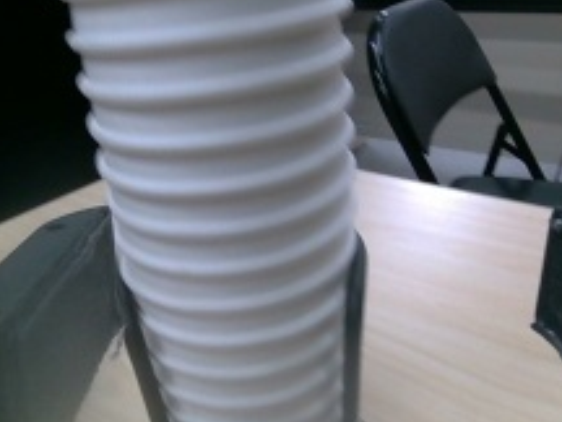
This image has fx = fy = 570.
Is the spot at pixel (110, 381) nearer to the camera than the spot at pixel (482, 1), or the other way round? spot at pixel (110, 381)
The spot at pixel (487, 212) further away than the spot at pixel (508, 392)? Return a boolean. true
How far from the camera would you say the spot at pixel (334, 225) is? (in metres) 0.179
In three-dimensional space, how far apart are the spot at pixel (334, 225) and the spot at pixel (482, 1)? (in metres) 1.137
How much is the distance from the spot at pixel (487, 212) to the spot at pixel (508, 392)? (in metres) 0.222
